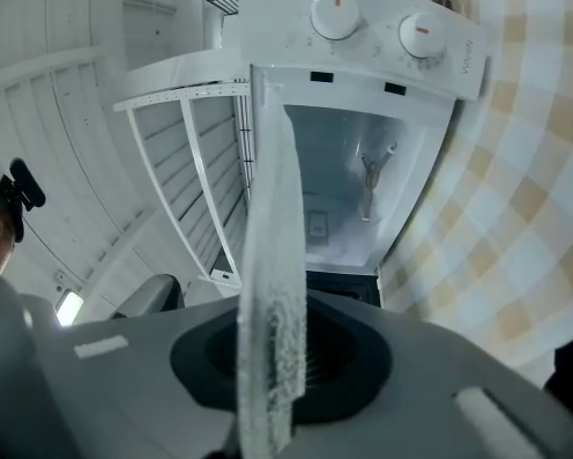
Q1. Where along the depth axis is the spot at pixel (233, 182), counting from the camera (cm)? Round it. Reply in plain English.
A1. The estimated depth of the spot at pixel (233, 182) from the camera is 139 cm.

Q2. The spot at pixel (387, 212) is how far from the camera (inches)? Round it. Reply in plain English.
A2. The spot at pixel (387, 212) lies at roughly 10 in from the camera.

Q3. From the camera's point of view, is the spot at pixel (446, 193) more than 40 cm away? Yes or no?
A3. No.

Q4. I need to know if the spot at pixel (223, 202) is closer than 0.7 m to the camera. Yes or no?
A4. No.

